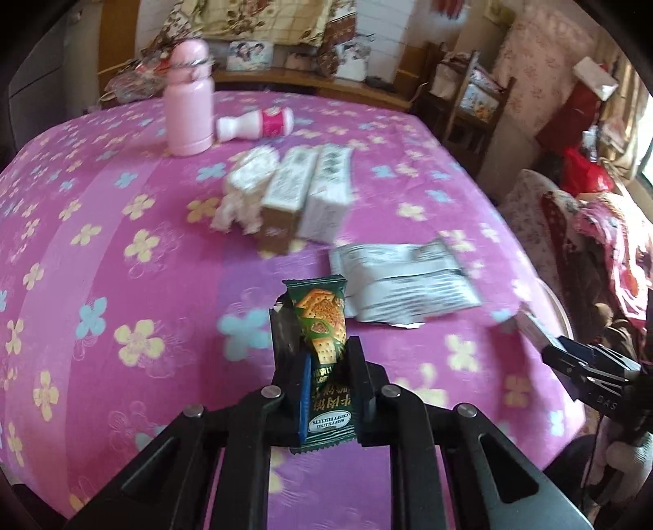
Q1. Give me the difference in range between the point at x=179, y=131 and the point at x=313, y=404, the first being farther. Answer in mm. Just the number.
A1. 147

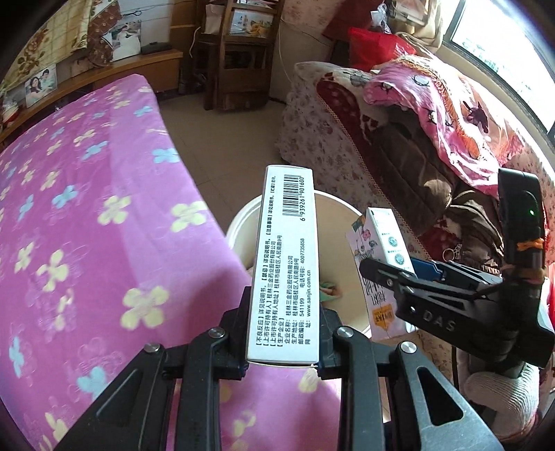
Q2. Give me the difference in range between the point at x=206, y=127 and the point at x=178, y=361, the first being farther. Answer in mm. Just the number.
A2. 949

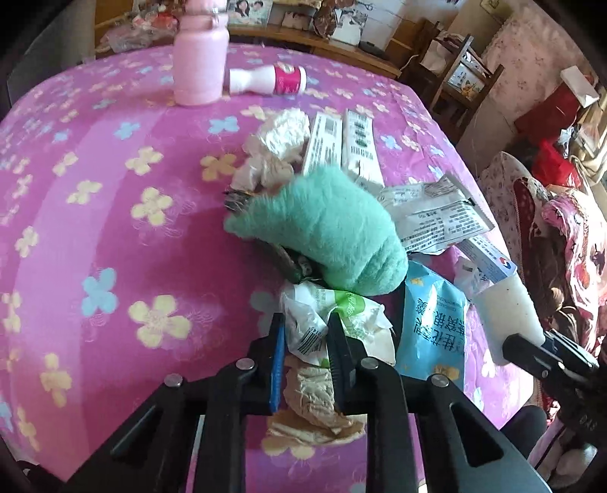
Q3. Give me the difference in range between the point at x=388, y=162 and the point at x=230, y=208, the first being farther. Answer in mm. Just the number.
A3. 100

